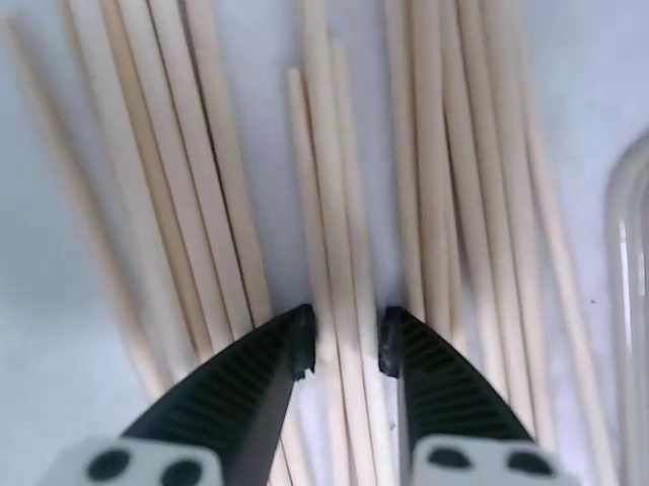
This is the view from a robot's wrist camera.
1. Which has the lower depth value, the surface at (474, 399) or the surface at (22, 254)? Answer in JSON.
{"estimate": "surface at (474, 399)"}
